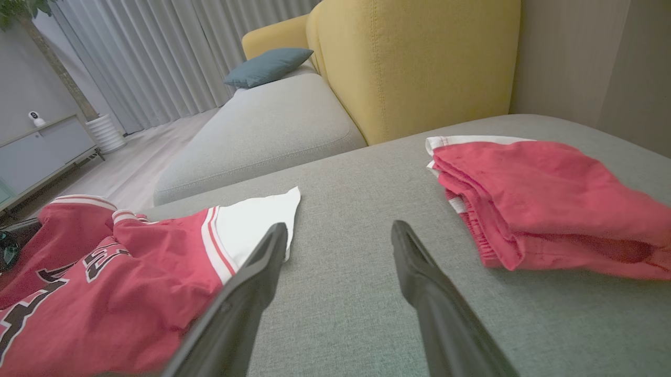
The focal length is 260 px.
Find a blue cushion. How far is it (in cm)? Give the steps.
Location: (264, 68)
Opposite edges: (232, 85), (305, 48)
Apparent size = √((305 − 232)² + (85 − 48)²) = 82 px
Physical size ≈ 51.9 cm
Depth = focal length × physical size ÷ apparent size = 260 × 51.9 ÷ 82 = 164.6 cm
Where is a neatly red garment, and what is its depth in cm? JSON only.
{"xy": [553, 216], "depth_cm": 15.9}
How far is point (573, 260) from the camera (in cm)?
15.6
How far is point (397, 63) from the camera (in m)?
0.48
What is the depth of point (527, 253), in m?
0.16
